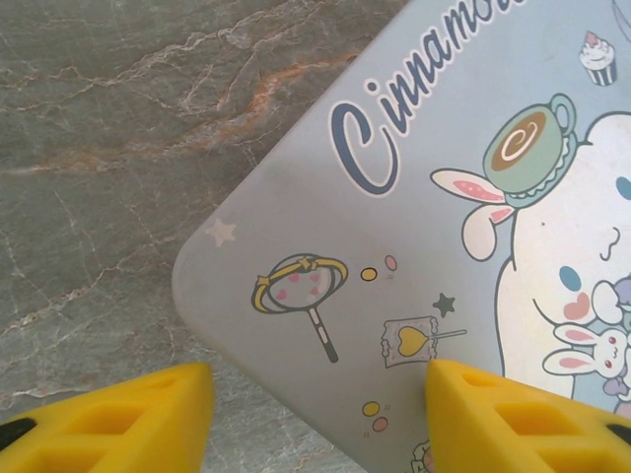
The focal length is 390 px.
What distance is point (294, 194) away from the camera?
89 millimetres

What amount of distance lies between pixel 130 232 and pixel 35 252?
0.108ft

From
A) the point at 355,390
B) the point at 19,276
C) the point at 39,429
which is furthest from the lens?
the point at 19,276

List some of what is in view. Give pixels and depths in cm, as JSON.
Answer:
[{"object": "tin", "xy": [414, 217], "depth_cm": 9.5}]

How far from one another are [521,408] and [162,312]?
12.3cm

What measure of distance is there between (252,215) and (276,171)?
0.45 inches

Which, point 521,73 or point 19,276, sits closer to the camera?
point 521,73

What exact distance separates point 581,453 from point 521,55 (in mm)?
99

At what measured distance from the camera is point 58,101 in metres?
0.146

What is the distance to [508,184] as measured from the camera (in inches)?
4.07

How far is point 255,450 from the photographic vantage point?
15.2 cm

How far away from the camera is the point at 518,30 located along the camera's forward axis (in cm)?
10.8

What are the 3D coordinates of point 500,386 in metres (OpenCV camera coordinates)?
(0.038, 0.030, 0.077)

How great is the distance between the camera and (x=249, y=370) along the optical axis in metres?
0.085

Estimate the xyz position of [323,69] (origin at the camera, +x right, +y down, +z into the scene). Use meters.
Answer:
(0.006, -0.076, 0.174)

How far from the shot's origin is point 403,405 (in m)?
0.092

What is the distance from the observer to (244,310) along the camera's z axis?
0.277ft

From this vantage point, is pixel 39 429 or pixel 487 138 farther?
pixel 487 138
